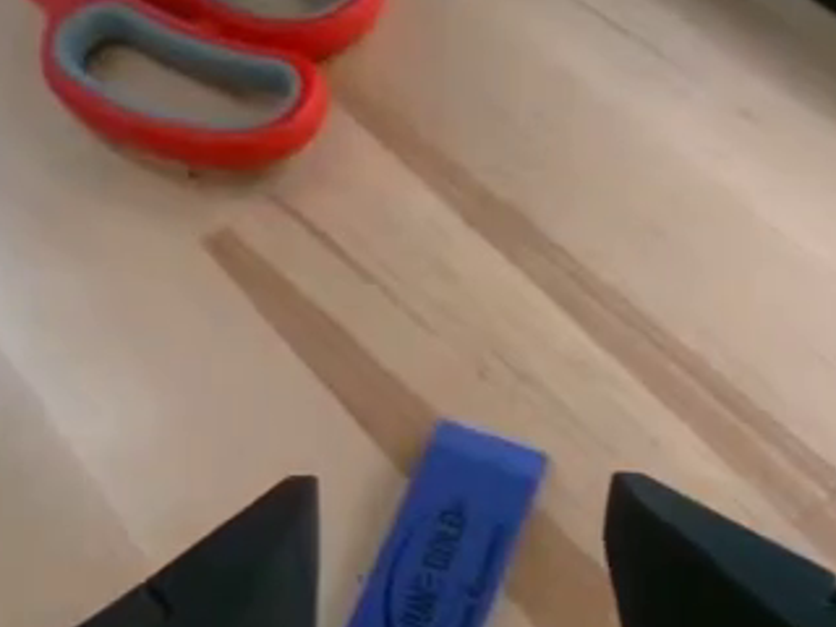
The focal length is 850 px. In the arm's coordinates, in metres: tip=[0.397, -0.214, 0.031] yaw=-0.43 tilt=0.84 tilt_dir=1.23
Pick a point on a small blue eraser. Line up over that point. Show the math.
Small blue eraser: pixel (440, 578)
Spot straight below the gripper: (478, 568)
Gap right in the image: about -0.006 m
Gap up in the image: about -0.001 m
Image right, in the arm's axes = (cos(yaw), sin(yaw)) = (cos(-0.43), sin(-0.43)) = (0.909, -0.417)
Image up, in the arm's axes = (-sin(yaw), cos(yaw)) = (0.417, 0.909)
Move = gap right * image right + gap up * image up = -0.006 * (0.909, -0.417) + (-0.001) * (0.417, 0.909) = (-0.006, 0.002) m
Target = tip + move = (0.397, -0.214) + (-0.006, 0.002) = (0.391, -0.212) m
Distance to move = sqrt((-0.006)^2 + 0.002^2) = 0.006 m
Lined up before moving (within 0.02 m)? 0.006 < 0.02, so yes
